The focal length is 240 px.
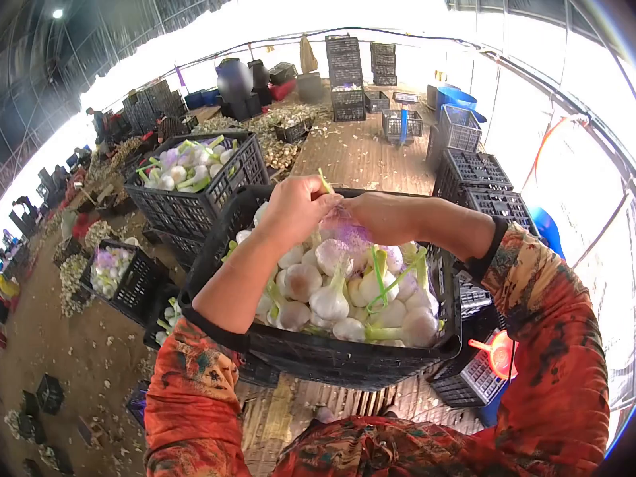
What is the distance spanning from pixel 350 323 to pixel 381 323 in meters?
0.049

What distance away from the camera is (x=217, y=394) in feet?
0.619

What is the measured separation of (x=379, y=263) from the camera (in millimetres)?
304

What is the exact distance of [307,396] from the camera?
121.4cm

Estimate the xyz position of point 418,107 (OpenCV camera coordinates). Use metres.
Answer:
(1.885, -2.412, 3.761)

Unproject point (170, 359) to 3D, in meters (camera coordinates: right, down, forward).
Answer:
(-0.137, 0.115, 0.178)

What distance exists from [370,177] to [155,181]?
201.6 centimetres

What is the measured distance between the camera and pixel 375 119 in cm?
322.7

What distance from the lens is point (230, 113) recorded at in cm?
408.3

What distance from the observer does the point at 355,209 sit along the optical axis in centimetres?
30.1

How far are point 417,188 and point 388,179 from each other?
30.7 centimetres

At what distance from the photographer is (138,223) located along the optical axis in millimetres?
2578

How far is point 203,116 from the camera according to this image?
4533mm

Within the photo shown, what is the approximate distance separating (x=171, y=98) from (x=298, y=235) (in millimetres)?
6287

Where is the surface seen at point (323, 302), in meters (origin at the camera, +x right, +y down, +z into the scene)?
(0.009, 0.086, 0.323)

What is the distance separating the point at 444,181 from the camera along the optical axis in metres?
1.005
